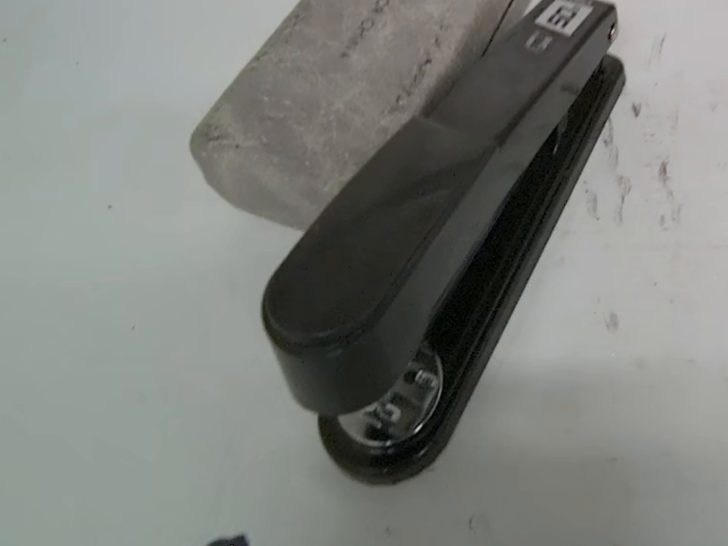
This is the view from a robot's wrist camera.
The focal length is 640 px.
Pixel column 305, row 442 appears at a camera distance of 19 centimetres.
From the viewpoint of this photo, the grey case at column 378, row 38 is 21 centimetres away.
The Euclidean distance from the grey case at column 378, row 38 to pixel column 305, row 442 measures 12 centimetres.
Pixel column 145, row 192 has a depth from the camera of 26 centimetres.
